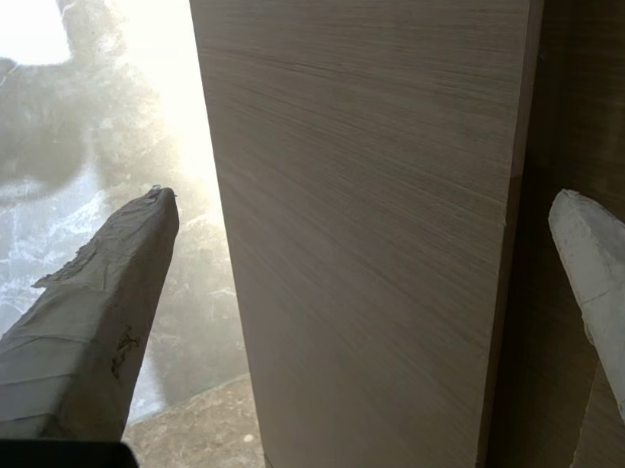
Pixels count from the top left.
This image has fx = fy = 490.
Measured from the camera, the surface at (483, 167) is 13.3cm away.
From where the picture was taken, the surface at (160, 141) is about 55.0cm away.
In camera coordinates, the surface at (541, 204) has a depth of 13.4cm.
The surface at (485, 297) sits 14.7cm from the camera.
